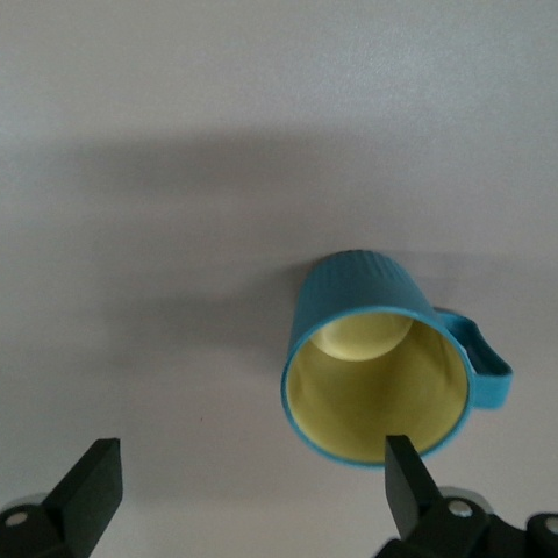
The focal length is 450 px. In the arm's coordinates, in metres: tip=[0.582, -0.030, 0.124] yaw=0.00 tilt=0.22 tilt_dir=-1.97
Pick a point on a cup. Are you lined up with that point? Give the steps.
Cup: pixel (381, 365)
Spot straight below the gripper: (280, 314)
Offset right in the picture ≈ 0.062 m
Offset up in the picture ≈ -0.028 m
Picture right, in the arm's axes = (cos(yaw), sin(yaw)) = (cos(0.00), sin(0.00)) = (1.000, 0.000)
Picture up, in the arm's axes = (-sin(yaw), cos(yaw)) = (0.000, 1.000)
Move = offset right × picture right + offset up × picture up = 0.062 × (1.000, 0.000) + (-0.028) × (0.000, 1.000) = (0.062, -0.028) m
Goal = tip + move = (0.582, -0.030) + (0.062, -0.028) = (0.644, -0.058) m
Distance to move = √(0.062² + (-0.028)²) = 0.068 m
Lined up (within 0.02 m)? 0.068 ≥ 0.02, so no
